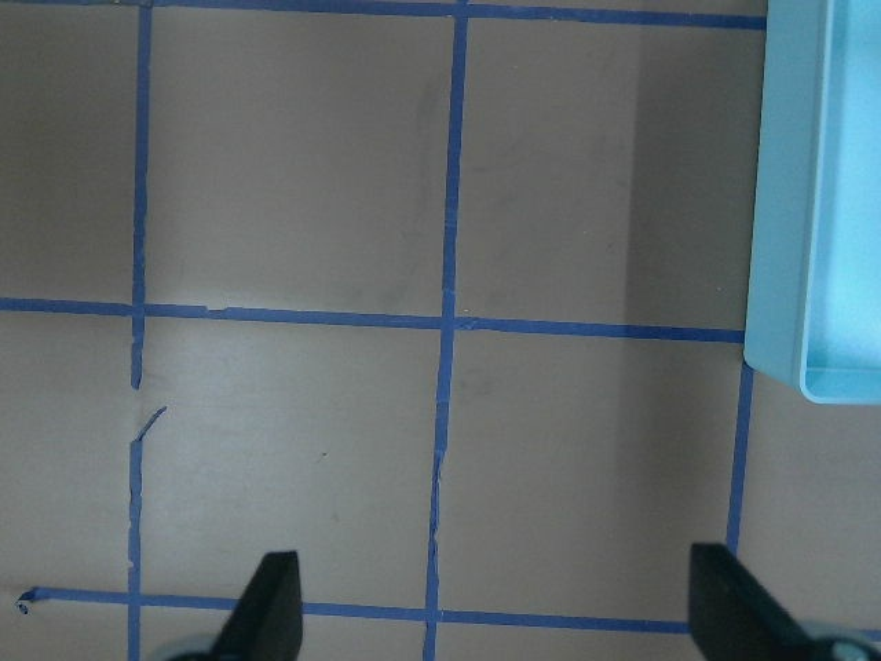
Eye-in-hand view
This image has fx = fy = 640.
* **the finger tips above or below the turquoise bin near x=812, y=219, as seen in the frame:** below
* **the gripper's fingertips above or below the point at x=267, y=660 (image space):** above
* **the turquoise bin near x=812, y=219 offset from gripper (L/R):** 8.7 inches right
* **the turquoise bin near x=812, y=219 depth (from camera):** 15.8 inches
